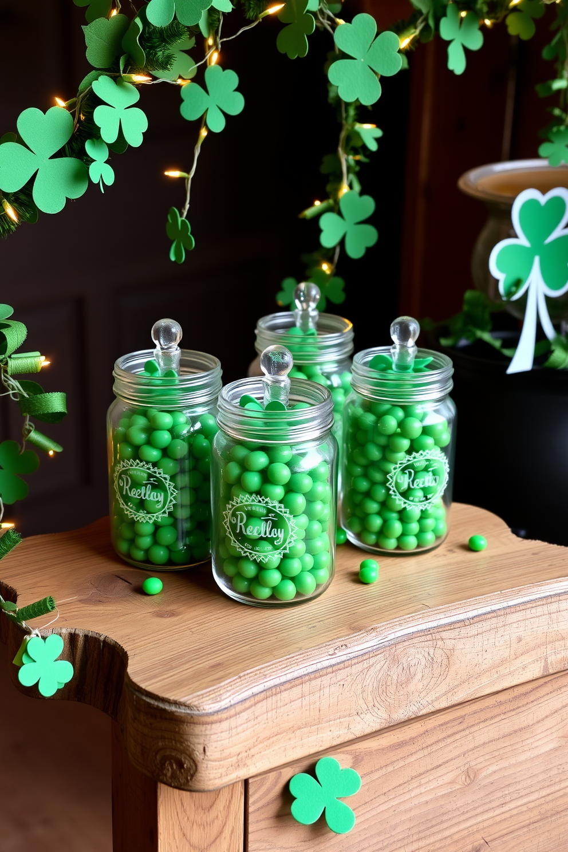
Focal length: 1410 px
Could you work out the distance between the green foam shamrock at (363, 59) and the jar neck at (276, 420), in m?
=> They're about 0.267 m apart.
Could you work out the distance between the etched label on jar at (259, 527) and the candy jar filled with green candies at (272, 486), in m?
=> They're about 0.029 m apart.
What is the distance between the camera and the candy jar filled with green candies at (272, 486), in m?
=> Around 0.942 m.
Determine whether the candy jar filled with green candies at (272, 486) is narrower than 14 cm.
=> yes
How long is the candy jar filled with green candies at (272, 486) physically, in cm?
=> 17.5 cm or so.
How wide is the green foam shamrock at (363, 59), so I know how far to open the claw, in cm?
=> The green foam shamrock at (363, 59): about 5.9 cm.
